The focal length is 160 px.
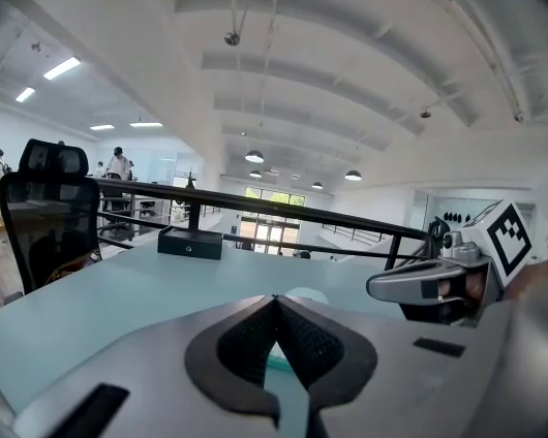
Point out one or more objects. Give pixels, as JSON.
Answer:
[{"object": "pouch", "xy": [304, 295]}]

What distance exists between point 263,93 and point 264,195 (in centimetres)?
406.0

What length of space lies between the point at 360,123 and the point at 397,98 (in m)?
1.298

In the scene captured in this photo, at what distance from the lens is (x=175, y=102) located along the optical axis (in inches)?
89.29

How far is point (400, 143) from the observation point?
12.858 ft

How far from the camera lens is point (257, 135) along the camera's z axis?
4944 millimetres

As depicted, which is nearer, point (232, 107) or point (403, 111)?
point (403, 111)

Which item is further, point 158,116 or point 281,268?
point 158,116

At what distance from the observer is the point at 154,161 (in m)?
4.093

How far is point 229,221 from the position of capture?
22.673 feet

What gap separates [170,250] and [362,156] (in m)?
6.379

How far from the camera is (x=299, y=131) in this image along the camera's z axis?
451.2cm

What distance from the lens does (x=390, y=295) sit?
0.131m

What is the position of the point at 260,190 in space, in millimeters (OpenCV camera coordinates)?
(-605, -1233, 6685)

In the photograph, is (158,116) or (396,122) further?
(396,122)

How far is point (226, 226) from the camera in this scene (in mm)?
6862

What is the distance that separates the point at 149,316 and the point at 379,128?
5.484 m

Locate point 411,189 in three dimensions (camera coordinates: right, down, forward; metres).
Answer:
(4.240, -0.923, 3.895)
